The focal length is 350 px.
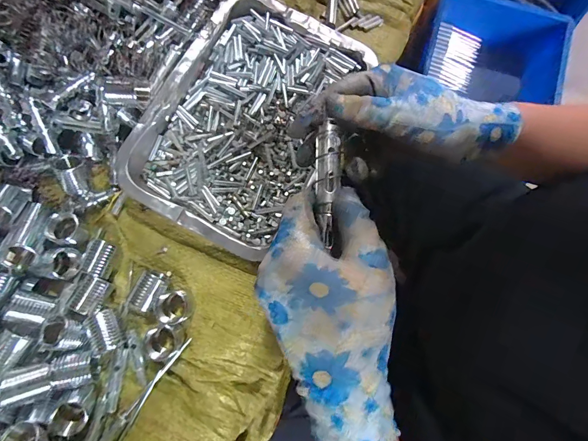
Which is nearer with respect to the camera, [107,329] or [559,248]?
[559,248]

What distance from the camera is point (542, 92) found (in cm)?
89.8

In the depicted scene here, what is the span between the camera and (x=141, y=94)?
32.7cm

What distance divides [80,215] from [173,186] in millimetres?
97

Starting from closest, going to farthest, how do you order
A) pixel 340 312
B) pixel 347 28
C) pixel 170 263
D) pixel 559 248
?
pixel 340 312, pixel 559 248, pixel 170 263, pixel 347 28

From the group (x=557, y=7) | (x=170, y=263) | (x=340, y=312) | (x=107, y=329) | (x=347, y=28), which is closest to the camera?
(x=340, y=312)

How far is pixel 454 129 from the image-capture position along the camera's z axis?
0.244 meters

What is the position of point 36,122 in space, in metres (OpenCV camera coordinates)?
(-0.239, -0.091, 0.314)

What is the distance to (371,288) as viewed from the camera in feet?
0.657

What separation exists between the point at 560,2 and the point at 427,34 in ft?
1.870

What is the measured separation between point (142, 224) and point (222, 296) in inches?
4.33

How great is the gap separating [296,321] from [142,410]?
0.206m

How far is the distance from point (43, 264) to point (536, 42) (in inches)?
41.99

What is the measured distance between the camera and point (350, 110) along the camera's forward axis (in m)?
0.241

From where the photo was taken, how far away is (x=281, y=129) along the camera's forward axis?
353mm

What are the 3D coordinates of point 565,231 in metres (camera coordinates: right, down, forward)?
(0.195, 0.008, 0.254)

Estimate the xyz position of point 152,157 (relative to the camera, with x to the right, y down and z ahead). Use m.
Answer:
(-0.143, -0.065, 0.348)

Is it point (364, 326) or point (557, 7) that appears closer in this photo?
point (364, 326)

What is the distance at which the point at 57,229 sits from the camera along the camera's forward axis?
1.097 feet

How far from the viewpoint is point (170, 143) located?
34.8 centimetres

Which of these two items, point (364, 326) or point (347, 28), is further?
point (347, 28)

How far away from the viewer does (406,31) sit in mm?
397

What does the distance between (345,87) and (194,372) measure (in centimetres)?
27.6
